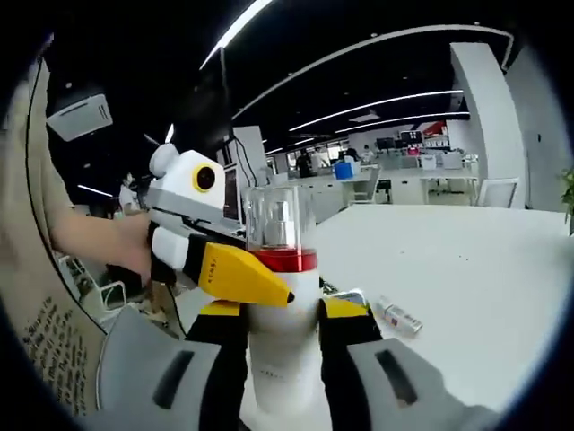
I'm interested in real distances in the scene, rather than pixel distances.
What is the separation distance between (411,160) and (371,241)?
146.22 inches

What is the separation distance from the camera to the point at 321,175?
13.629ft

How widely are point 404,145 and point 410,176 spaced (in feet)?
9.731

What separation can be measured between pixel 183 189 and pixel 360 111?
20.457 ft

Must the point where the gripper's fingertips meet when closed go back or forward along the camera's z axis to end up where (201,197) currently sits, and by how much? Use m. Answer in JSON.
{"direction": "forward", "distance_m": 0.041}

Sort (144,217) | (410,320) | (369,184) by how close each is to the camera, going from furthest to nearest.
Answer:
(369,184) > (410,320) > (144,217)

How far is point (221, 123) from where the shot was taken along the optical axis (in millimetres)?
488

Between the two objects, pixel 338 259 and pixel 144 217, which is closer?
pixel 144 217

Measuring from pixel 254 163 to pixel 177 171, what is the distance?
4.804 m

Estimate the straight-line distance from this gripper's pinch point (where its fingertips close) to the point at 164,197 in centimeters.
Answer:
13.5

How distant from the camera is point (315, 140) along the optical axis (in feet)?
18.790

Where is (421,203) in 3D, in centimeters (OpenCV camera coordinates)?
(171.5, -15.7, 193.0)

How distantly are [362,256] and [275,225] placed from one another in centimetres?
55.5

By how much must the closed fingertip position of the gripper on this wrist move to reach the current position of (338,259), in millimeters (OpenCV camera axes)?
(163, 88, 459)

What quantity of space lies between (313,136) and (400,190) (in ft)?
14.115

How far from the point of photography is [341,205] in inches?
110.26

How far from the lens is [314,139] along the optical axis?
18.752ft

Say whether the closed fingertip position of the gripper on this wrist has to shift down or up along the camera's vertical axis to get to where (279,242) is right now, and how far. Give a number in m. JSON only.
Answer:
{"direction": "up", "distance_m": 0.042}

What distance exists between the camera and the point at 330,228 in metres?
0.886

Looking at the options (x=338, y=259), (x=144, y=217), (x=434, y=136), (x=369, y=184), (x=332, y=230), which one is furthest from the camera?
(x=434, y=136)

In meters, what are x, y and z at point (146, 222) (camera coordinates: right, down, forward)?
(-0.129, 0.006, 0.141)

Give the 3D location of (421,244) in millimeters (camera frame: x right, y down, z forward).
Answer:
(462, 98, 515)

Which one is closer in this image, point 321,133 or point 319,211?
point 319,211

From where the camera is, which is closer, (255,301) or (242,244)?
(255,301)

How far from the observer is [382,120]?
5162mm

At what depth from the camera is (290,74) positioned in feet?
8.435

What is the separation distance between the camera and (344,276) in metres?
0.491
